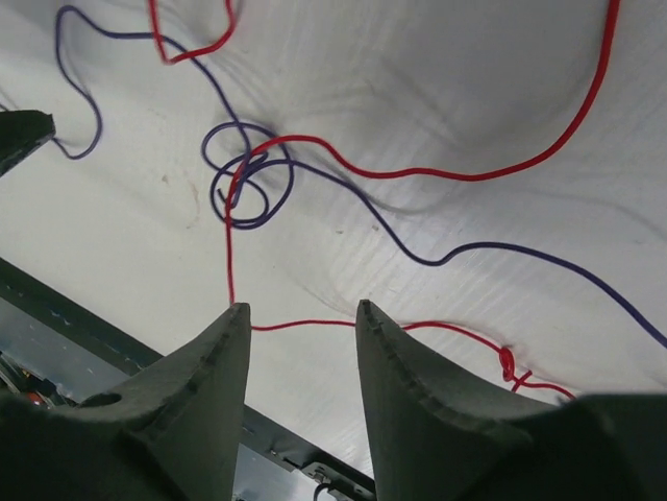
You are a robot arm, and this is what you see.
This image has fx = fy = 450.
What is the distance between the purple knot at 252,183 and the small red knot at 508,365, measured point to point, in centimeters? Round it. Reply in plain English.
Roughly 13 centimeters in a straight line.

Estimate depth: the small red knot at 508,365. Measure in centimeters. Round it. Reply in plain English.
It's roughly 19 centimeters from the lens.

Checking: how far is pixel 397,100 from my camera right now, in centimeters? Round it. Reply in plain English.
13 centimeters, roughly.

